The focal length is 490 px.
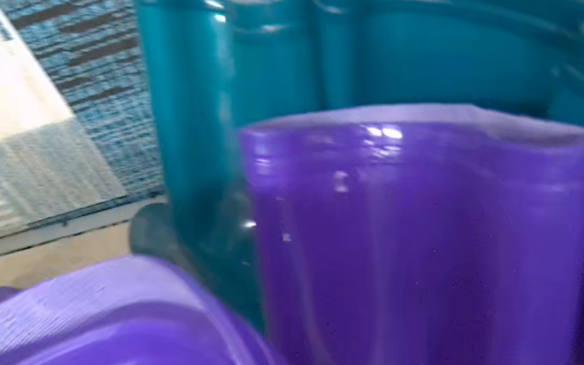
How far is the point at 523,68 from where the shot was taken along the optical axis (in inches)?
8.01

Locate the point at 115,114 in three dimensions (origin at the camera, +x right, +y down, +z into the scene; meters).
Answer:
(-0.179, -0.062, 0.499)

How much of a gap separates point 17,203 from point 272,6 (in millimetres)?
465

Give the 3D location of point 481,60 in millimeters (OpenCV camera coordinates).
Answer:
(80, -47, 215)

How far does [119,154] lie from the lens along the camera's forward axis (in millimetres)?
531

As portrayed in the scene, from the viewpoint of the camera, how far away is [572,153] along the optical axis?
157mm

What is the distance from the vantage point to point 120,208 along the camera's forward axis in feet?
1.879

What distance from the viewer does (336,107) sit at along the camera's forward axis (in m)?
0.245

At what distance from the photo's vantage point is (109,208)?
1.892 ft

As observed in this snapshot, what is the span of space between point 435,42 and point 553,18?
0.047 metres

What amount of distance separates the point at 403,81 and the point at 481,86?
3.5 cm

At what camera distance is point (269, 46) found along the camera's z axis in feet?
0.774

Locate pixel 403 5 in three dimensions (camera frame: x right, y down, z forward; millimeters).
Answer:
(48, -70, 221)

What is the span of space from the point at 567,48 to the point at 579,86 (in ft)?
0.063

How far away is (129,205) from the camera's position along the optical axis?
57.3 centimetres

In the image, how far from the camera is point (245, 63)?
24.7cm
